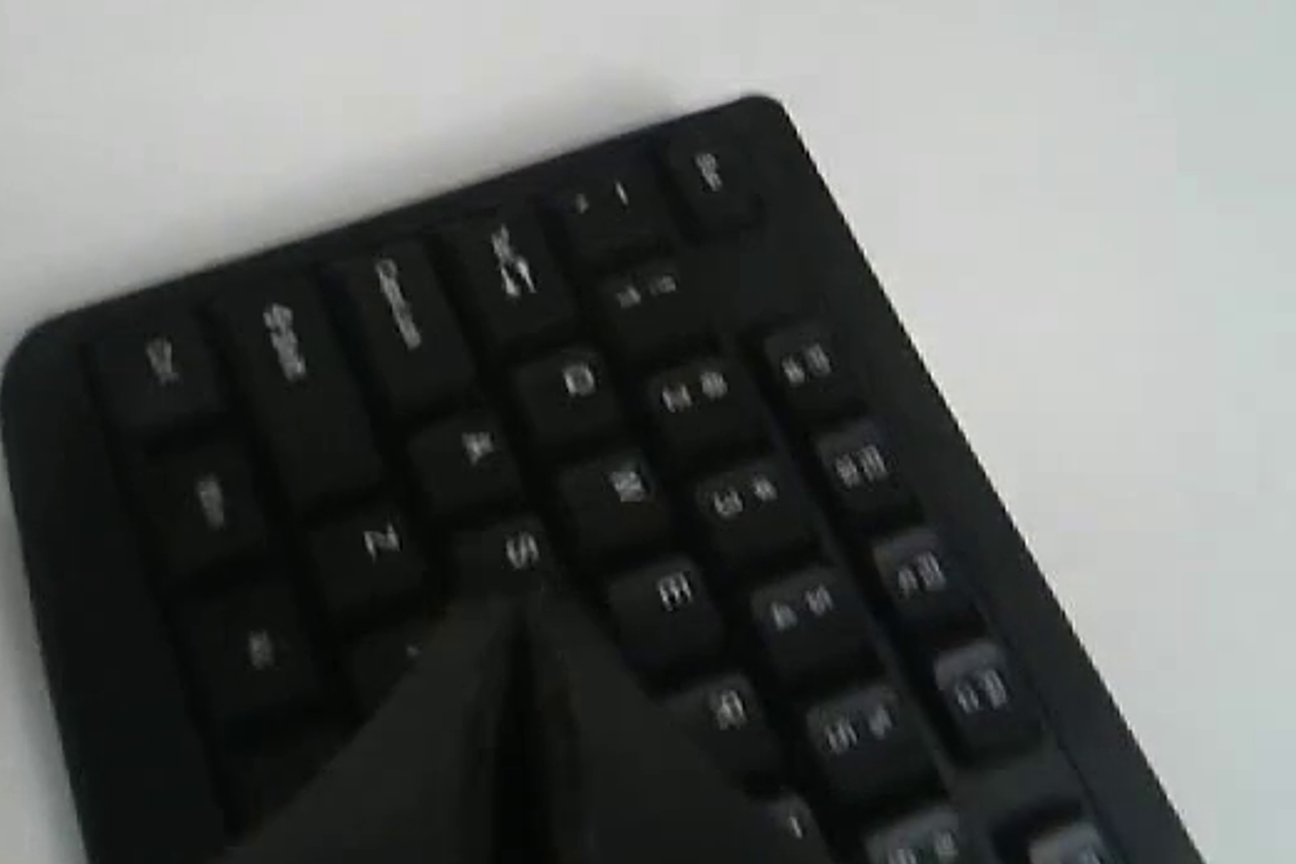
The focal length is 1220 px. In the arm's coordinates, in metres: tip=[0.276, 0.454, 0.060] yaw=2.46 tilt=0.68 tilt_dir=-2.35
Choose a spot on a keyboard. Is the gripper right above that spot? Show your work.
Keyboard: at (619, 366)
Where the gripper would land: (463, 767)
Gap right in the picture ≈ 0.023 m
Gap up in the picture ≈ 0.061 m
Picture right, in the arm's axes = (cos(yaw), sin(yaw)) = (cos(2.46), sin(2.46)) = (-0.777, 0.630)
Picture up, in the arm's axes = (-sin(yaw), cos(yaw)) = (-0.630, -0.777)
Move = gap right × picture right + gap up × picture up = 0.023 × (-0.777, 0.630) + 0.061 × (-0.630, -0.777) = (-0.056, -0.033) m
Target = tip + move = (0.276, 0.454) + (-0.056, -0.033) = (0.220, 0.421) m
Distance to move = √((-0.056)² + (-0.033)²) = 0.065 m
Lined up (within 0.02 m)? 0.065 ≥ 0.02, so no
